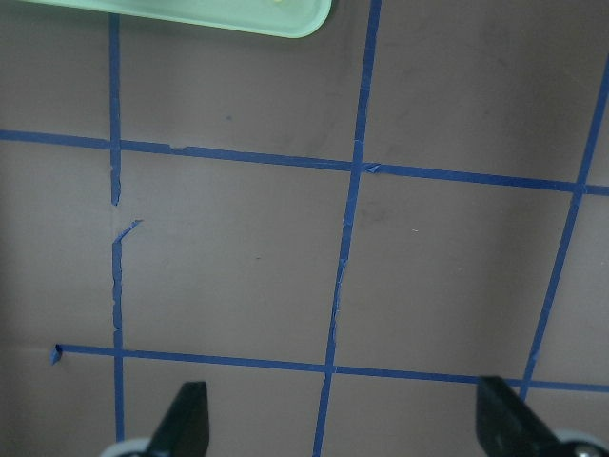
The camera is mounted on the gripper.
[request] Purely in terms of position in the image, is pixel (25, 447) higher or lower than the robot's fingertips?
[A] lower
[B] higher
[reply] A
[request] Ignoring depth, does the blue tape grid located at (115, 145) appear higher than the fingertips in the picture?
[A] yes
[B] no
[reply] A
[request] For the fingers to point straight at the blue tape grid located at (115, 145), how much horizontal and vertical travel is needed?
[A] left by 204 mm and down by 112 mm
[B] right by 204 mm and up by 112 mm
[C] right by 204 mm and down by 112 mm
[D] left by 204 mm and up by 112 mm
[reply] D
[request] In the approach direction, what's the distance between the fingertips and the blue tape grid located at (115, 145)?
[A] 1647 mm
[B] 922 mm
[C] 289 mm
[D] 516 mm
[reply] C
